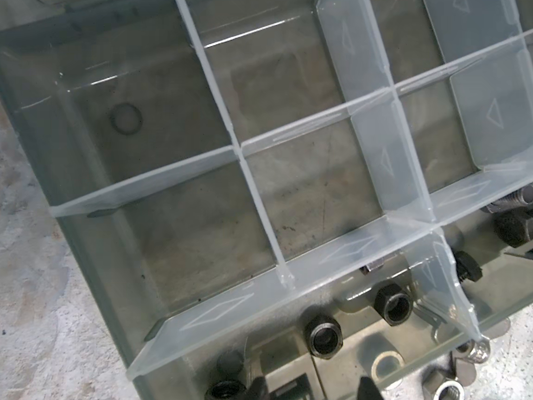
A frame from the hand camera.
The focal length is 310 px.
Which should a helper touch first if told to work through the objects from left to right in this photo, the small dark nut located at column 224, row 393 or the small round nut located at column 444, row 391? the small dark nut
Suppose a tracker confused the two and placed the small round nut located at column 444, row 391 at the small dark nut located at column 224, row 393's location. In the image, is its error toward the right or left? left
